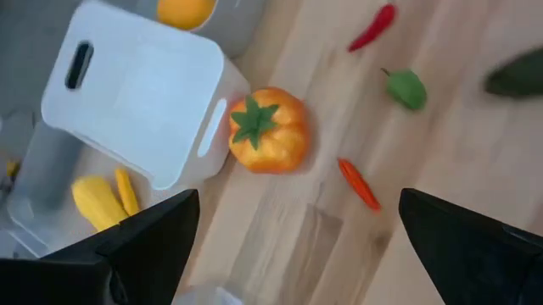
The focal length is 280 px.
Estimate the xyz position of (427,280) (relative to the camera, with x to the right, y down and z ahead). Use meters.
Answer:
(0.136, 0.112, 0.241)

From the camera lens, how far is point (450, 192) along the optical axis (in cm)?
24.0

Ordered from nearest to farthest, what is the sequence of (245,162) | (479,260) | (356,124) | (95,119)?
1. (479,260)
2. (245,162)
3. (356,124)
4. (95,119)

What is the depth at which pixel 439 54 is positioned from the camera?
0.250 metres

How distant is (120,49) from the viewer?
11.18 inches

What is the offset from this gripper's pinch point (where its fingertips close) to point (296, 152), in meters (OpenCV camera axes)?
(0.009, -0.021, 0.131)

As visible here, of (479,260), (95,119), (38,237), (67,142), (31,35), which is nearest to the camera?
(479,260)

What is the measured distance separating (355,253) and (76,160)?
0.379 metres

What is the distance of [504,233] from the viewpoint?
68 mm

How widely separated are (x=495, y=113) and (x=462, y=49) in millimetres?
63

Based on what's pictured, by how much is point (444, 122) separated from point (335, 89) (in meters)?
0.103

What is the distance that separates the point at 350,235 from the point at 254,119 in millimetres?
143

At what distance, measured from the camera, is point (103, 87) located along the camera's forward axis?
0.298 metres

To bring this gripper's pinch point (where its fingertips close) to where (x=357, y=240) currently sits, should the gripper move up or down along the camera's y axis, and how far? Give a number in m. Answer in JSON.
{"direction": "down", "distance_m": 0.062}

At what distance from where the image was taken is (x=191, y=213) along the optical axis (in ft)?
0.323

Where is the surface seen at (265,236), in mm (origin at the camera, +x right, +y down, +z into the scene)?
(-10, 87, 291)

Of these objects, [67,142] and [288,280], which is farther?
[67,142]

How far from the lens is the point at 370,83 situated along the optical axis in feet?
0.877

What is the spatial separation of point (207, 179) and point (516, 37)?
32.2 centimetres

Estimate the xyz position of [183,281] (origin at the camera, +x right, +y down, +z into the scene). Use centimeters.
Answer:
(-10.6, 14.8, 31.9)

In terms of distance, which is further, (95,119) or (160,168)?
(95,119)

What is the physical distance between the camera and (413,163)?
251mm

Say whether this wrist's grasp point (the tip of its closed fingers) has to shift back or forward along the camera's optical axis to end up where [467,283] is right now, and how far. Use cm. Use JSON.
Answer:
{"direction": "back", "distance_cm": 3.5}

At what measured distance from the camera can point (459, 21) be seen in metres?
0.246

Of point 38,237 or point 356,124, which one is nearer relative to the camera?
point 356,124

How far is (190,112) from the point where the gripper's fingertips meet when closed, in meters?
0.162

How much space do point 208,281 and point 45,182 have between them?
0.248 metres
